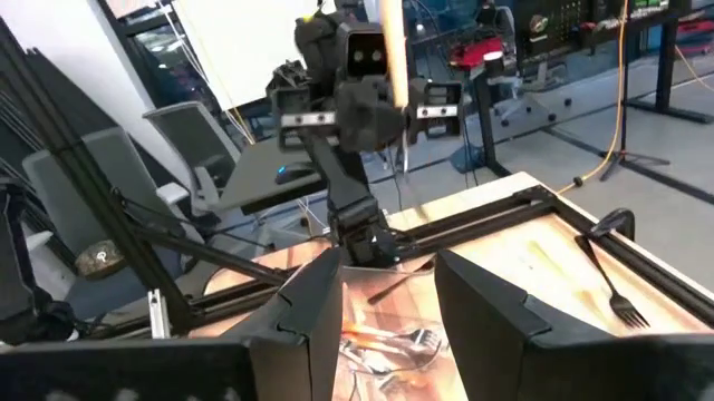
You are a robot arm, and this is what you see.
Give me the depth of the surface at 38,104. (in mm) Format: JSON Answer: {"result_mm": 486}
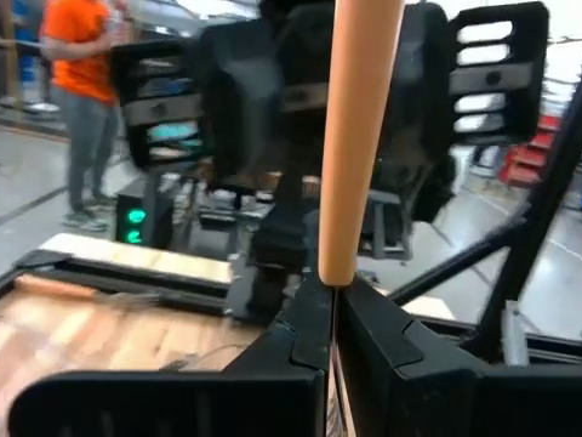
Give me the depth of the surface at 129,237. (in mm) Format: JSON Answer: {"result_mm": 2136}
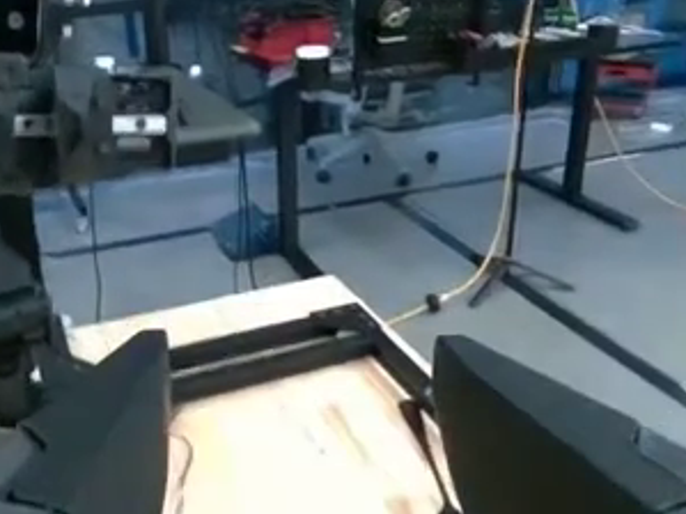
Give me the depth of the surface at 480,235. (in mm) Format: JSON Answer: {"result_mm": 3203}
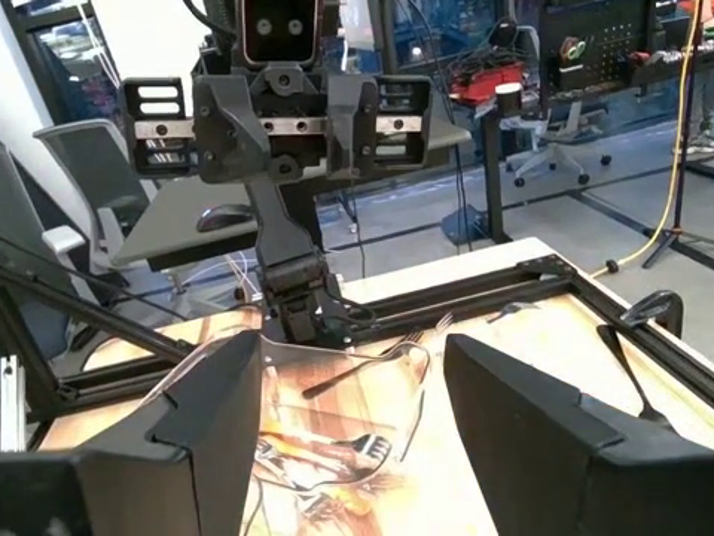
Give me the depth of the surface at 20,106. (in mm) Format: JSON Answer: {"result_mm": 2834}
